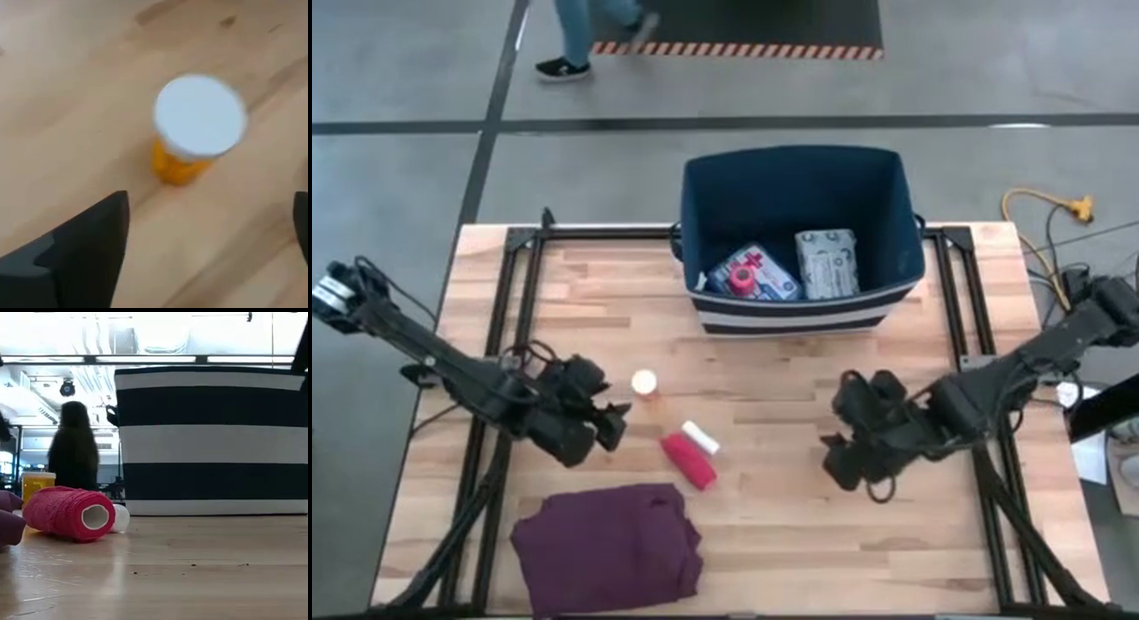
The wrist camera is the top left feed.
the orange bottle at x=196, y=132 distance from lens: 0.149m.
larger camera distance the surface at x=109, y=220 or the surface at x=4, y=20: The surface at x=4, y=20.
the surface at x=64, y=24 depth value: 0.252m.
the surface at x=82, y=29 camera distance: 0.252m.
